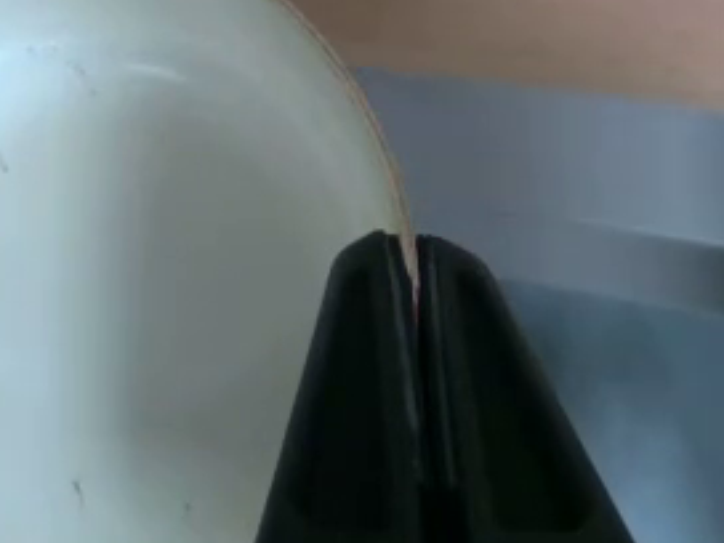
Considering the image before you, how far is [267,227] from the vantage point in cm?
15.7

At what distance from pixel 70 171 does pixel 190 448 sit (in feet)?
0.194

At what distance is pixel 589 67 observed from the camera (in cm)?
22.4

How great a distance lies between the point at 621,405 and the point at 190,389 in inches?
31.61

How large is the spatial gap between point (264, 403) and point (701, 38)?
0.475ft

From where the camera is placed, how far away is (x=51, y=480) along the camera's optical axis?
167 millimetres

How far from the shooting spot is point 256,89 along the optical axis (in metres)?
0.155

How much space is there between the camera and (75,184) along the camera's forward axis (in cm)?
16.9

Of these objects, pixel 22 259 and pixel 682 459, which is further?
pixel 682 459

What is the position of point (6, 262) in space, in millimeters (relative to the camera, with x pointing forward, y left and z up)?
(172, 71, 2)

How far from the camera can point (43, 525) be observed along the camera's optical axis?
166 millimetres

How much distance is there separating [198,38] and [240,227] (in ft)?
0.114

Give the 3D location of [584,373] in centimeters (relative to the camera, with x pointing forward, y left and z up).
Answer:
(91.0, -23.4, -10.8)

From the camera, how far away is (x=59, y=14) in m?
0.161

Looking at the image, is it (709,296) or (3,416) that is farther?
(709,296)

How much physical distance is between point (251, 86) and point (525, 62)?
9.8 centimetres

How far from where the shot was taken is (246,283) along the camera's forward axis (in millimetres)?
159

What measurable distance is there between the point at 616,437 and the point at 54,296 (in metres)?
0.814

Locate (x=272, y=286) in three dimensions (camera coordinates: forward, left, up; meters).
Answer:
(0.157, 0.016, -0.003)

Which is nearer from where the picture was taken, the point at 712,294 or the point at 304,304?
the point at 304,304

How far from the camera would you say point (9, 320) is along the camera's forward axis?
6.76 inches
